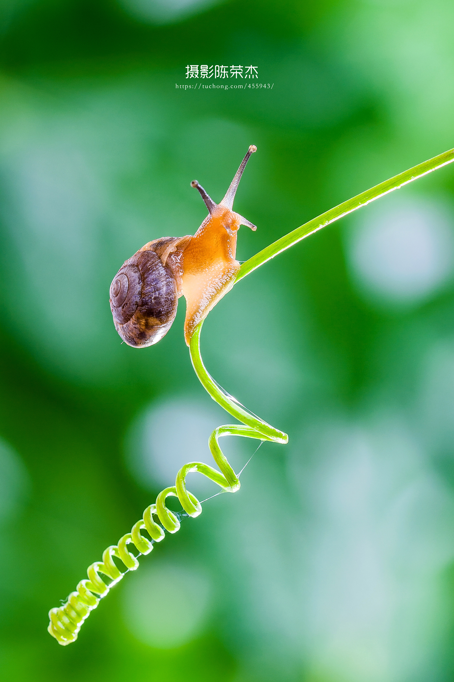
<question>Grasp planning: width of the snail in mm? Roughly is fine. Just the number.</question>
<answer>11</answer>
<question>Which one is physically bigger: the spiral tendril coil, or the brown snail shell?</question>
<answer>spiral tendril coil</answer>
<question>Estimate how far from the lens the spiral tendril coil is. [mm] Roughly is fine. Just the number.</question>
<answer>63</answer>
